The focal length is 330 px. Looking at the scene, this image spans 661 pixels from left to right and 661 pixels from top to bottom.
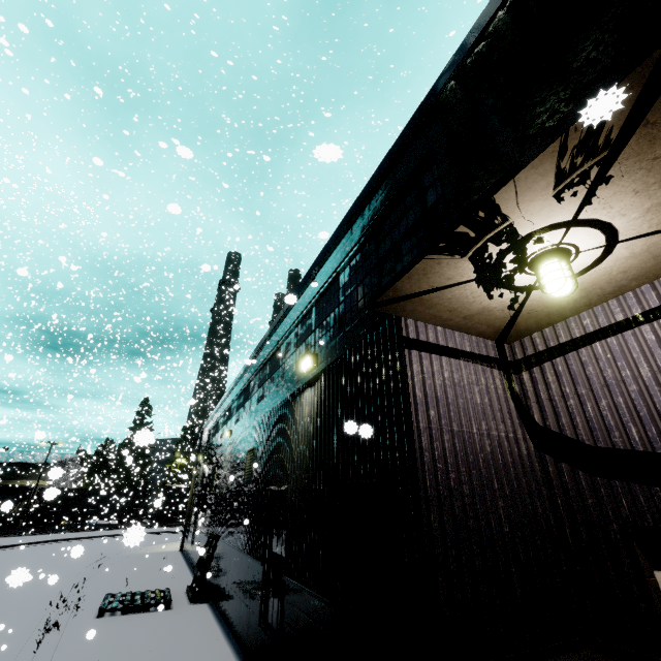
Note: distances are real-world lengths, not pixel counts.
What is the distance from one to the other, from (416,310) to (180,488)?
5539 cm

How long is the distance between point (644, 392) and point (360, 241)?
4421mm

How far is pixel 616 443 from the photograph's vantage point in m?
3.62

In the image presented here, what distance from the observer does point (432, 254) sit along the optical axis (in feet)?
10.6

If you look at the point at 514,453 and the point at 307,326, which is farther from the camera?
the point at 307,326

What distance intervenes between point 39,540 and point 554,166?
40078mm

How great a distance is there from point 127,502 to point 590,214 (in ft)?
185

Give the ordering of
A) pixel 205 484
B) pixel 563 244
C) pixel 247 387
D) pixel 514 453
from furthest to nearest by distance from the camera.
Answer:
1. pixel 205 484
2. pixel 247 387
3. pixel 514 453
4. pixel 563 244

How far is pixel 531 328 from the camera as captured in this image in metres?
4.60

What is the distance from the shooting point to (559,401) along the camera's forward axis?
13.9 feet

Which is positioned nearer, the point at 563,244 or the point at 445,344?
the point at 563,244

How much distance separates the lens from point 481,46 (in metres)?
3.82

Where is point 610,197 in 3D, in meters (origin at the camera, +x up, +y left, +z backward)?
(1.05, -2.22, -2.61)

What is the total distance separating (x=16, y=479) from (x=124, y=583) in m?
46.8

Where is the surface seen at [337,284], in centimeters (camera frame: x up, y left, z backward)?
(97, -14, -694)

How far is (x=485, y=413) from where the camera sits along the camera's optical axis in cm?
425

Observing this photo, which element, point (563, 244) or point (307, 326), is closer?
point (563, 244)

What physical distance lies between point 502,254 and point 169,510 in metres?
51.9

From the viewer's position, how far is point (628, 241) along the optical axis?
120 inches

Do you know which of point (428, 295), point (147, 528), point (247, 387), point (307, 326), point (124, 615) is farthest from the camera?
point (147, 528)

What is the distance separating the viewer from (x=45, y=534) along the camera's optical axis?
33938 millimetres

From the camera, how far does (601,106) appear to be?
1.16 m

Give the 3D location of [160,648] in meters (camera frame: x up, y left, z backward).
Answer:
(-7.19, 3.85, -7.48)
